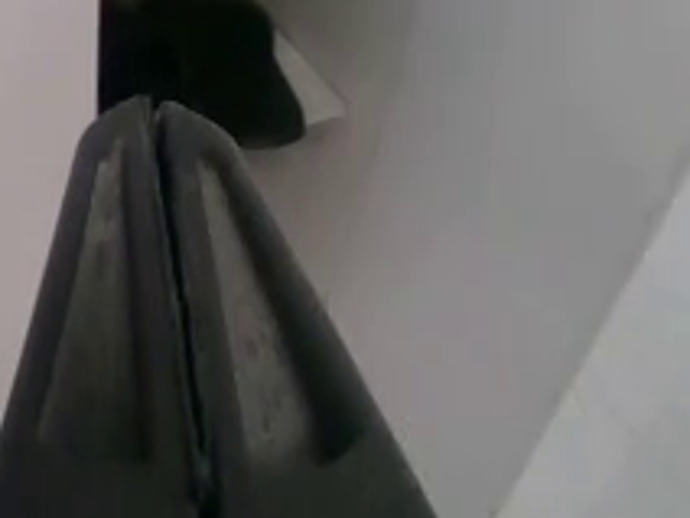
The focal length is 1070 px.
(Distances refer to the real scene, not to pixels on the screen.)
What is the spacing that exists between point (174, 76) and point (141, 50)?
33mm

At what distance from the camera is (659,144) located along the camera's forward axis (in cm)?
57.7

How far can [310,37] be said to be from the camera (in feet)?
2.621

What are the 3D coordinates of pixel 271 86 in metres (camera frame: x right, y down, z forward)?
(-0.053, -0.123, 0.778)

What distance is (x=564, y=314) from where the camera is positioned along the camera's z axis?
2.210 ft

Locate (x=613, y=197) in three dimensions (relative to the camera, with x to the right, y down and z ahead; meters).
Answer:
(0.133, -0.033, 0.613)

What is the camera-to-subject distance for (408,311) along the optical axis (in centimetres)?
80.3

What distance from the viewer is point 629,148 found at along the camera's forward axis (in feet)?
1.948

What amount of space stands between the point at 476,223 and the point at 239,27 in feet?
0.744

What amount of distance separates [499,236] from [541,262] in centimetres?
3.3

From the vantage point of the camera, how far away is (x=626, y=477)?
1.033 m

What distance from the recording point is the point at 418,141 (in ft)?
2.405

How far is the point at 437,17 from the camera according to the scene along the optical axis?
2.226ft

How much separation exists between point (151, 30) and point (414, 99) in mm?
200

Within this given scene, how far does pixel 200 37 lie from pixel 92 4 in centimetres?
26.9

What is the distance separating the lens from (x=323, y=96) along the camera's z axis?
79.1cm

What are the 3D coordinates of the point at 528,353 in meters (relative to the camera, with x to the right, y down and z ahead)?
(0.106, 0.056, 0.713)
